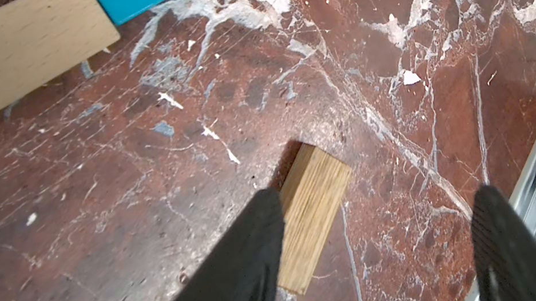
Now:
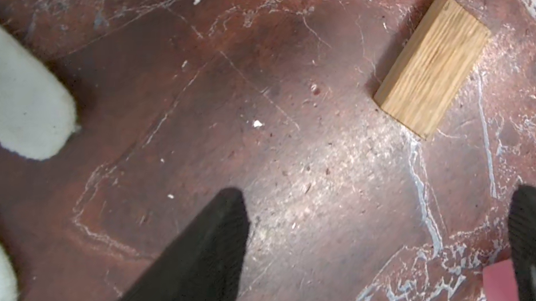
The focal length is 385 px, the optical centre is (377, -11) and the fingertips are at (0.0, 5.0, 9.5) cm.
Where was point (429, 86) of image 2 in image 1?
[303, 239]
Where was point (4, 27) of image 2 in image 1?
out of view
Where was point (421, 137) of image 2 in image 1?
[297, 292]
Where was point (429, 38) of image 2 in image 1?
[300, 191]
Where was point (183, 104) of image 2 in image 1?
out of view
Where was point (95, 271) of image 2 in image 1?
out of view
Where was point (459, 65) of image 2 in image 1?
[327, 209]
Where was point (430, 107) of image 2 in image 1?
[305, 259]
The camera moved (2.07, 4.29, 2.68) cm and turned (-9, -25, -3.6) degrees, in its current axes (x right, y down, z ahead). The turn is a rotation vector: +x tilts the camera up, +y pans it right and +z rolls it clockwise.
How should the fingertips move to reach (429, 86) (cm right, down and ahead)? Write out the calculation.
Match in image 1: (303, 239)
Lens distortion: small, but non-square pixels can throw off triangulation
Estimated depth ≈ 18.2 cm
Right of the camera ≈ 2.5 cm
Down from the camera ≈ 4.3 cm
From the fingertips = (right, down, depth) - fingertips = (2.5, 4.3, 18.2) - (0.0, 5.0, 9.5) = (2.5, -0.7, 8.7) cm
Would the fingertips close on that exact spot? no
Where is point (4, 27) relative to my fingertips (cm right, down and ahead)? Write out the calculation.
Match in image 1: out of view, so can't triangulate
Estimated depth ≈ 15.0 cm
Right of the camera = (x - centre x) · depth / focal length = (4 - 377) · 15.0 / 385 = -14.5 cm
Down from the camera = (y - centre y) · depth / focal length = (27 - (-11)) · 15.0 / 385 = 1.5 cm
From the fingertips = (right, down, depth) - fingertips = (-14.5, 1.5, 15.0) - (0.0, 5.0, 9.5) = (-14.5, -3.5, 5.5) cm
Would the fingertips close on that exact spot? no
